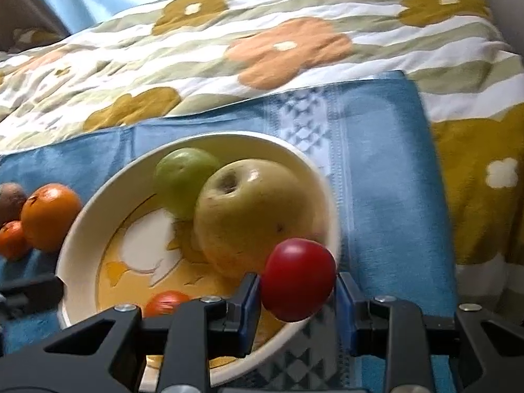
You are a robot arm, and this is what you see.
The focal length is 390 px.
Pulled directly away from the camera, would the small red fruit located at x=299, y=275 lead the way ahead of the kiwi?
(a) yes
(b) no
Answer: b
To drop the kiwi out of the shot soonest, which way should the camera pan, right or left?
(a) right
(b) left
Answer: a
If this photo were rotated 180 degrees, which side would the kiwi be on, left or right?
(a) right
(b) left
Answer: a
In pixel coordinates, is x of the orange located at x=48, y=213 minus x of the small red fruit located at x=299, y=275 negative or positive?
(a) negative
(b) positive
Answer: a
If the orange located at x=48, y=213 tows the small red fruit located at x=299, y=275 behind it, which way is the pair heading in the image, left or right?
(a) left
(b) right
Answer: a
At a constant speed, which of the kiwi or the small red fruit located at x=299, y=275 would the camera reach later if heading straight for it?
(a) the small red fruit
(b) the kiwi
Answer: b
